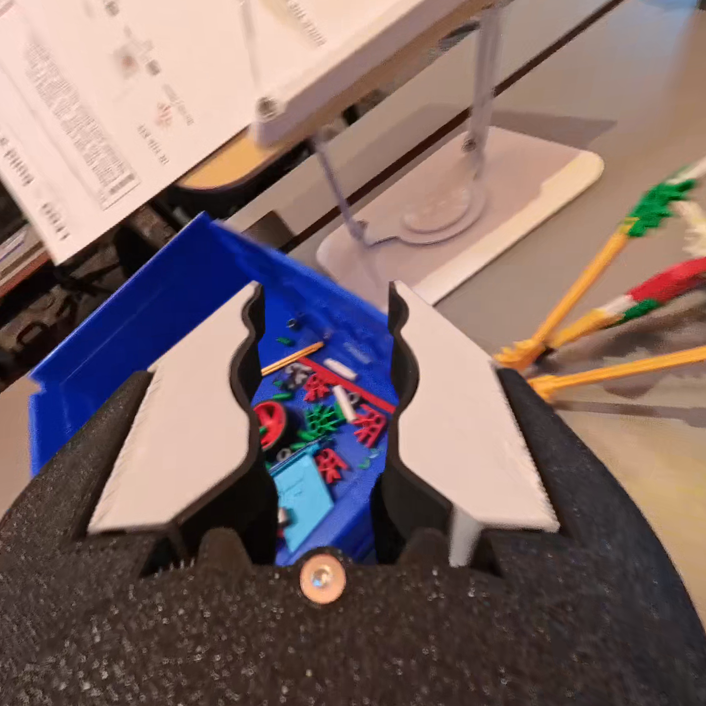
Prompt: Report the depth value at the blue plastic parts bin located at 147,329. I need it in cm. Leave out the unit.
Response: 37.0

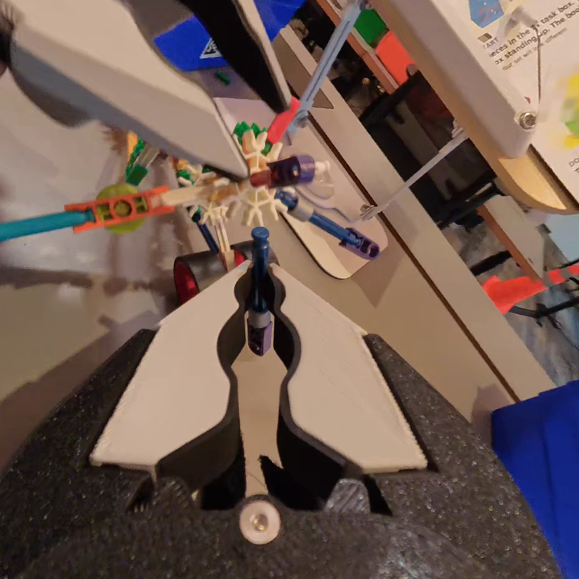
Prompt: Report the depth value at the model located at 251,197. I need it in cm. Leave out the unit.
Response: 14.3

